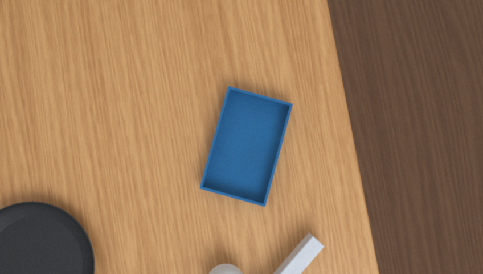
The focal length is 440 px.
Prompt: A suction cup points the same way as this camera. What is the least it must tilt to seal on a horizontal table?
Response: 4 deg

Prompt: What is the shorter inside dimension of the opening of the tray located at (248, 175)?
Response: 7.1 centimetres

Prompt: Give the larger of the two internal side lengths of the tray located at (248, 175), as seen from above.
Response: 11.5 centimetres

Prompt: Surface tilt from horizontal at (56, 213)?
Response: 32 deg

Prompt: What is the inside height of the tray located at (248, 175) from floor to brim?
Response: 1.6 centimetres

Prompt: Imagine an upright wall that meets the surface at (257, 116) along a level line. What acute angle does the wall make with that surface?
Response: 90 deg

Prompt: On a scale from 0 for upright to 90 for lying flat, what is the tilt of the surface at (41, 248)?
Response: 90 deg

